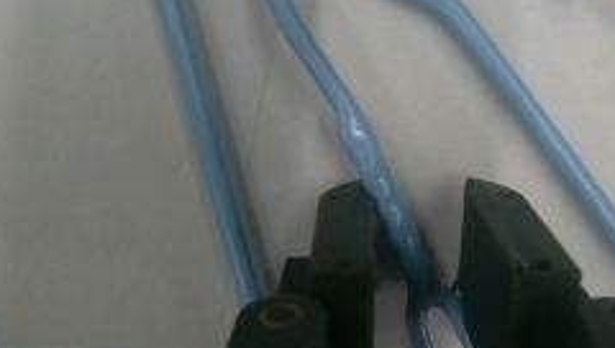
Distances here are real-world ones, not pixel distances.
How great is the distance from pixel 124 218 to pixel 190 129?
2.1cm

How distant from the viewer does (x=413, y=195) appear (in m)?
0.11

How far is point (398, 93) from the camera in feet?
0.35

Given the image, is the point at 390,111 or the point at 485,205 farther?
the point at 390,111

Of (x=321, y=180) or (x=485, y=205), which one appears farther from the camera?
(x=321, y=180)

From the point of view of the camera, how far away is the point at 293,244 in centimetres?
10.9

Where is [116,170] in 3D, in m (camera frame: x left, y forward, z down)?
(0.036, 0.109, -0.001)

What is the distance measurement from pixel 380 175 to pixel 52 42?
65mm

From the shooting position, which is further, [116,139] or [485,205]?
[116,139]

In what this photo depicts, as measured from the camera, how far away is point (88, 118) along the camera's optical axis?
0.356 feet

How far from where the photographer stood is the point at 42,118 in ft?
0.36

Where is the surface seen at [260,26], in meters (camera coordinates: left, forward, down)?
(0.009, 0.107, -0.027)

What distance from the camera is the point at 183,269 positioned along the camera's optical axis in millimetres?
110

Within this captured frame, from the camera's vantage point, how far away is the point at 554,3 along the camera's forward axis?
105 millimetres

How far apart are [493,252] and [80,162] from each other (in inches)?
3.04

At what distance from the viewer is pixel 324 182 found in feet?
0.36

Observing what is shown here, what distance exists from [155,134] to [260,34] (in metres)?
0.03

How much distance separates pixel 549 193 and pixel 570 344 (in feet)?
0.17

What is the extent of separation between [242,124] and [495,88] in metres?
0.05

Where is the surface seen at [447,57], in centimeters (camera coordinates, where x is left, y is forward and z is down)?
(-2.7, 10.6, -2.2)

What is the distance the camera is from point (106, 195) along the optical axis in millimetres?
109
